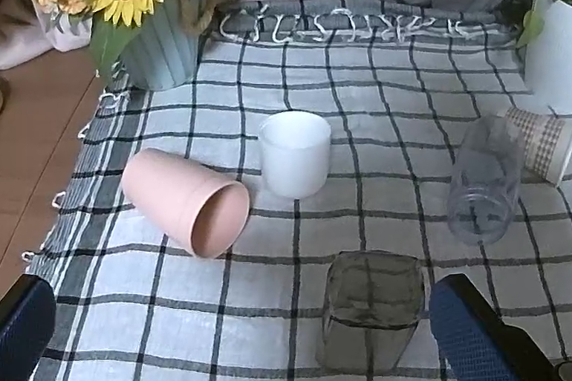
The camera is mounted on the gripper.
1. To check whether a tray fits between them, you run a ruler from the white cup at pixel (294, 151) toward the pink cup at pixel (186, 200). Which way in the picture does it point, right or left?
left
2. Say the patterned paper cup at pixel (539, 140) is blown rightward. Does it drift toward the edge or the middle of the image?
the edge
3. Which way would a fan aimed from the white cup at pixel (294, 151) at the patterned paper cup at pixel (539, 140) push the air, right or left as seen by the camera?
right
